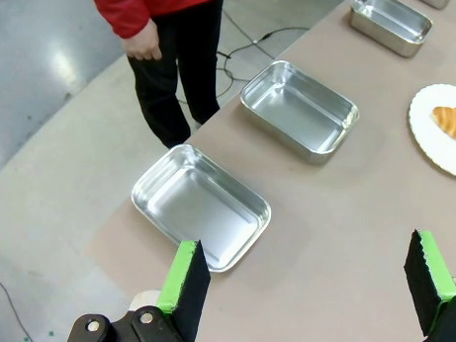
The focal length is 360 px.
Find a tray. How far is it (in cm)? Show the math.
Location: (187, 195)
Edges: (173, 240), (226, 172)
Apparent span = sqrt((226 - 173)**2 + (240 - 172)**2) = 86 px
Real span ~ 12.8 cm
Depth = focal length * real span / apparent span = 360 * 12.8 / 86 = 53.6 cm
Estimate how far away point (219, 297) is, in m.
0.480
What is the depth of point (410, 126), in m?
0.651
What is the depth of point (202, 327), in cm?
45.5
